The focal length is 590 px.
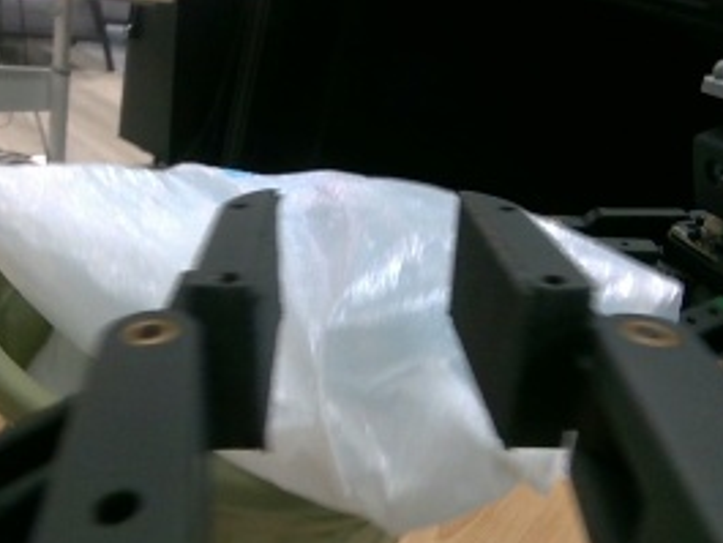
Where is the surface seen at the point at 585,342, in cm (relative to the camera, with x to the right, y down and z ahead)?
(3.1, 1.0, 8.4)

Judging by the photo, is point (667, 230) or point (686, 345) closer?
point (686, 345)

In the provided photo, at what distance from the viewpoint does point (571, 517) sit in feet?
1.478

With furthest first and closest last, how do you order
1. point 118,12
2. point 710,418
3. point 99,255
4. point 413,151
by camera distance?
point 118,12
point 413,151
point 99,255
point 710,418

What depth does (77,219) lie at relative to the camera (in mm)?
157

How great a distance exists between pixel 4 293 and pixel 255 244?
180mm

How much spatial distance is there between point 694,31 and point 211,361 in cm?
121.9

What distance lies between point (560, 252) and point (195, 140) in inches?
77.79

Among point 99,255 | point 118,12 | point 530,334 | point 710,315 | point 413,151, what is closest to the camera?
point 530,334

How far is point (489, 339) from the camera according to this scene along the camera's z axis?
0.314 feet

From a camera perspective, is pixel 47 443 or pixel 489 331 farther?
pixel 489 331

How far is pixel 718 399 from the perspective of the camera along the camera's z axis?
0.066 m

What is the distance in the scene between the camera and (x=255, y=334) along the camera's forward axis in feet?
0.270

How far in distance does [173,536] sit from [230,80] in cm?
182.9

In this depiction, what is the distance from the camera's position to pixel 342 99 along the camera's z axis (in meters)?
1.598

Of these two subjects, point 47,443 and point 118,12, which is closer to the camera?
point 47,443

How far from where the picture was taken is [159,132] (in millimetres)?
2009

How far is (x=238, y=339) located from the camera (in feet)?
0.270

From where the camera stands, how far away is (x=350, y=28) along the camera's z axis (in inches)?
59.47

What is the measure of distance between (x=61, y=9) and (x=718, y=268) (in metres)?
2.109

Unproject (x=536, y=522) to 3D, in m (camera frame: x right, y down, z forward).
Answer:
(0.125, 0.181, 0.436)

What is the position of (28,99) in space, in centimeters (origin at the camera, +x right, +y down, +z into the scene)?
(-110.0, -56.7, 188.0)

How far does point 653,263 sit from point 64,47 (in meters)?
2.119
